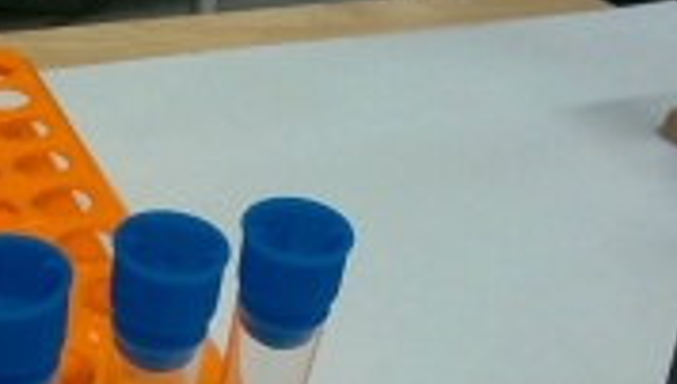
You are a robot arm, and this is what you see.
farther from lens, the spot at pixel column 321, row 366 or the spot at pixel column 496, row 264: spot at pixel column 496, row 264
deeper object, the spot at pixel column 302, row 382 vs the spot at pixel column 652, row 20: spot at pixel column 652, row 20
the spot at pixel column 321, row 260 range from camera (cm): 12
